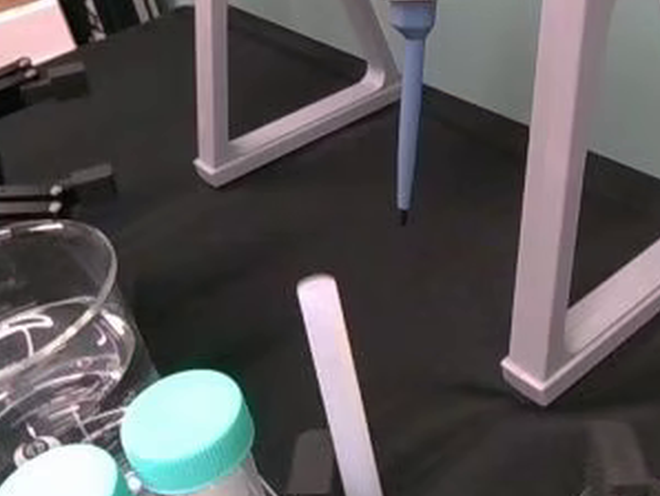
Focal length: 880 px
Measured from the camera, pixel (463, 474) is 36.1 cm away.
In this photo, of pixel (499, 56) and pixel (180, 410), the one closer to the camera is pixel (180, 410).
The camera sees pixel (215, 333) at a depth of 46.5 cm.
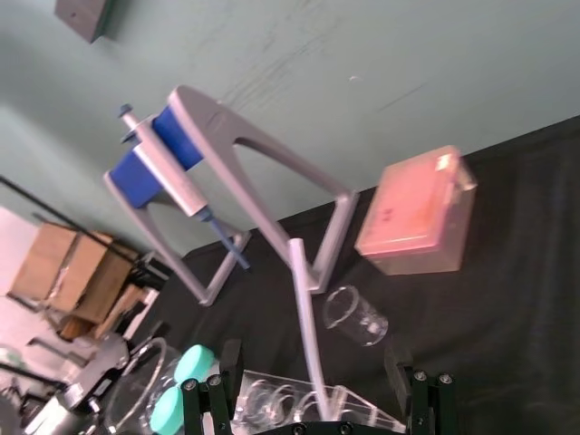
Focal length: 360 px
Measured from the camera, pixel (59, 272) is 167.8 cm away.
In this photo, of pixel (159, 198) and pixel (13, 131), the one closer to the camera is pixel (159, 198).
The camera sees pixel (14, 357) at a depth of 130.4 cm.
